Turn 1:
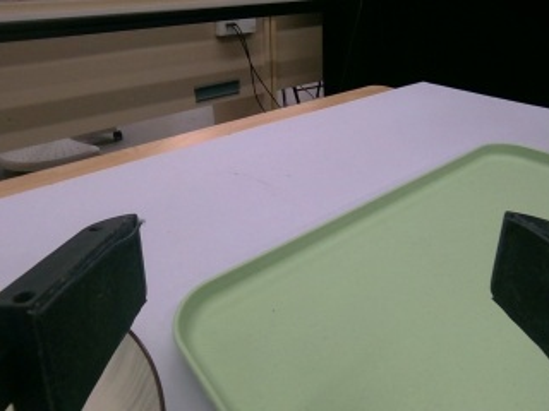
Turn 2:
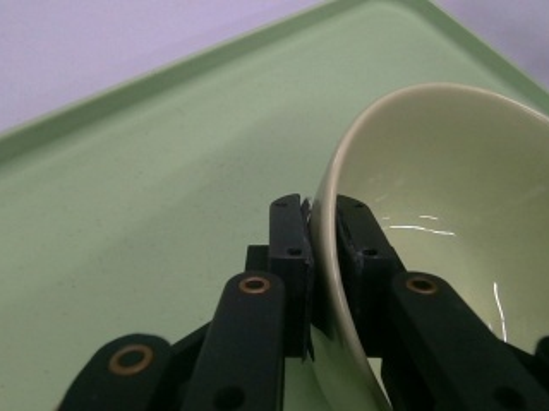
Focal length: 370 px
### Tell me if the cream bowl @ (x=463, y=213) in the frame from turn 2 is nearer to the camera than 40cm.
Yes

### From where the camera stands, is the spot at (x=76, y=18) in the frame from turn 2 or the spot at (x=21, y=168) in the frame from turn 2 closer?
The spot at (x=21, y=168) in the frame from turn 2

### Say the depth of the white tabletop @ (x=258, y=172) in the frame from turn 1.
37.0cm

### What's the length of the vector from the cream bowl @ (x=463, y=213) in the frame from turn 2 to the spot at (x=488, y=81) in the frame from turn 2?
13.3cm

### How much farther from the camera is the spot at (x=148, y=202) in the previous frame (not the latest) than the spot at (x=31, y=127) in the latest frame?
19.3cm

